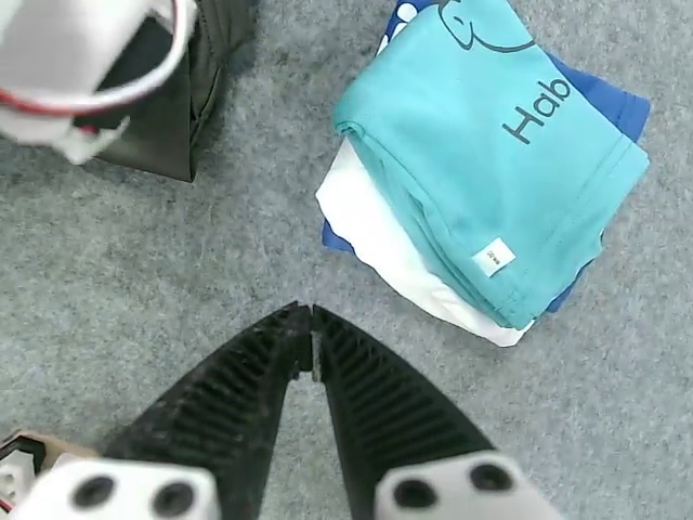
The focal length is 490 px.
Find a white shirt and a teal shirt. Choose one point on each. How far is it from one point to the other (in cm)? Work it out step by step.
White shirt: at (379, 244), depth ≈ 25.3 cm
Teal shirt: at (486, 152), depth ≈ 25.3 cm
Offset across the image ≈ 7.2 cm
Depth offset = 25.3 - 25.3 = 0.0 cm
Straight-line distance = √(offset across the image² + depth offset²) = √(7.2² + 0.0²) = 7.2 cm
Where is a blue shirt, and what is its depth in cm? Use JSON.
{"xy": [622, 108], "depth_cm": 30.3}
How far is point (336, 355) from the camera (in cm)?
11.6
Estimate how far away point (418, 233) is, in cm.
25.1
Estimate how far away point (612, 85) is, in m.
0.33
